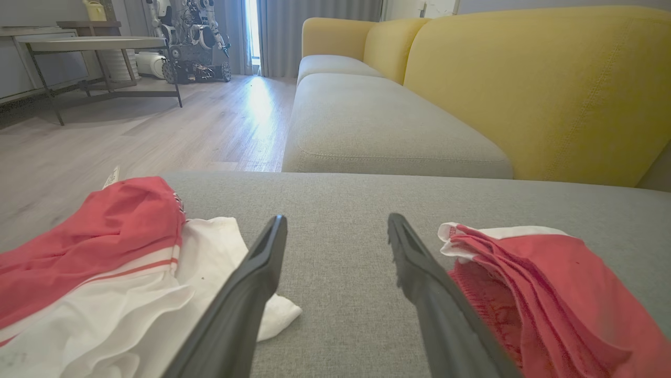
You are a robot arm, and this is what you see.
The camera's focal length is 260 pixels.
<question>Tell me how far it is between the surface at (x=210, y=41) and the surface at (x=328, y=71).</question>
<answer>79 in</answer>
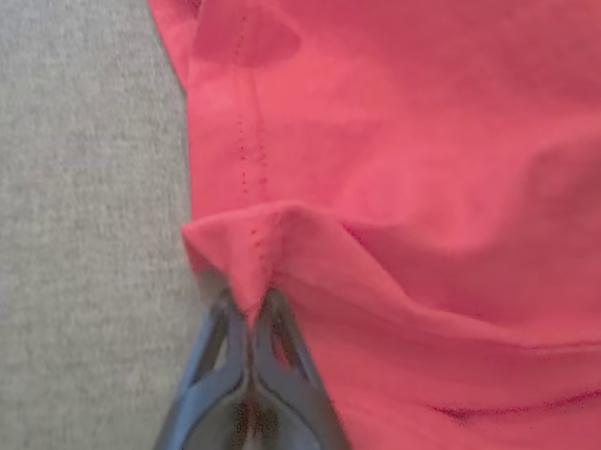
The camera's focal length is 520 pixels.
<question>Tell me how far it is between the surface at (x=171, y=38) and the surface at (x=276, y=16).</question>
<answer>1 in</answer>
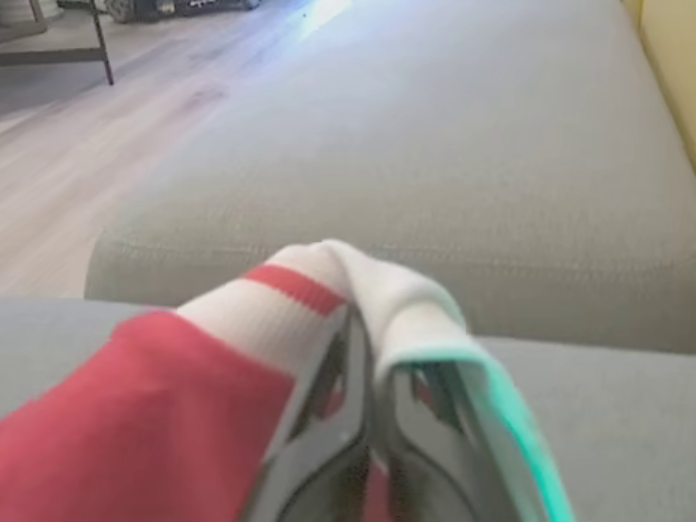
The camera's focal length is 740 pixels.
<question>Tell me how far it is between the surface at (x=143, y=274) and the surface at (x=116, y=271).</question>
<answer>1 in</answer>
